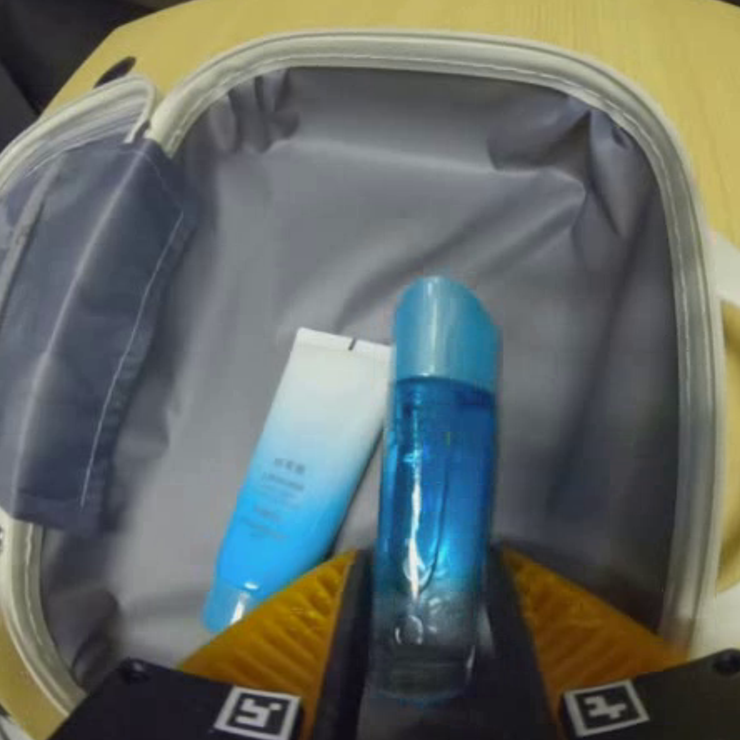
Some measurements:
With pixel rows counted downward from the top edge, which has the larger row number, the tube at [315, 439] or the blue cap at [442, 322]?
Answer: The tube.
In Hebrew reading order, which of the tube or the blue bottle at [434, 475] would be read first?
Answer: The blue bottle.
Plotting raw top-origin pixel (x, y) centers on a standard y-up chart, which point sits nearer the chart's bottom, the blue cap at [442, 322] or the tube?
Answer: The blue cap.
A person stands across from the camera looking straight at it. To that person, is the blue cap at [442, 322] on the left or right side of the tube?
Answer: Left.
